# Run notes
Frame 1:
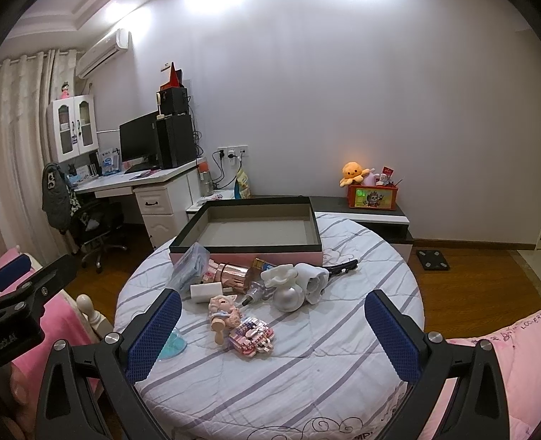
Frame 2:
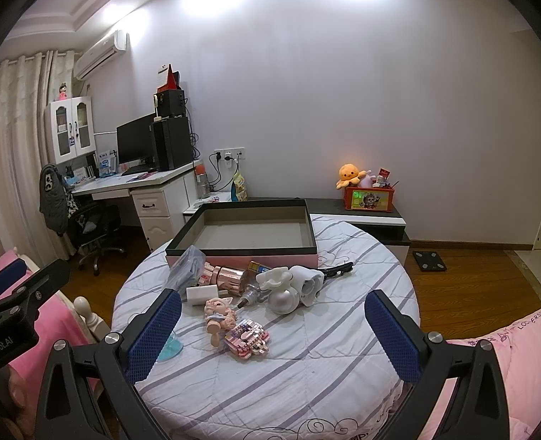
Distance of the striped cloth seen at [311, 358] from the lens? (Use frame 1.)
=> 0.22 meters
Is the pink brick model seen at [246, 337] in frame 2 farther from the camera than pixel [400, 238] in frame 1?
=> No
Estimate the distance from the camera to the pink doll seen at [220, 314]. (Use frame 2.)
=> 0.26 meters
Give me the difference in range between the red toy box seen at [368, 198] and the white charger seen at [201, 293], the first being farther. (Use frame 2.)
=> 1.01 meters
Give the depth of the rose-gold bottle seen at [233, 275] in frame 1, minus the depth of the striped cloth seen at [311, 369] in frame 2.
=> 0.12 meters
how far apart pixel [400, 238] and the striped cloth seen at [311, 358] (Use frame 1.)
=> 1.23 meters
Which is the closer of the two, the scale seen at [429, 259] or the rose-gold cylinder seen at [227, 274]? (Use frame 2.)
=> The rose-gold cylinder
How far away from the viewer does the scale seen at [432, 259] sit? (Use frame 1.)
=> 1.35 meters
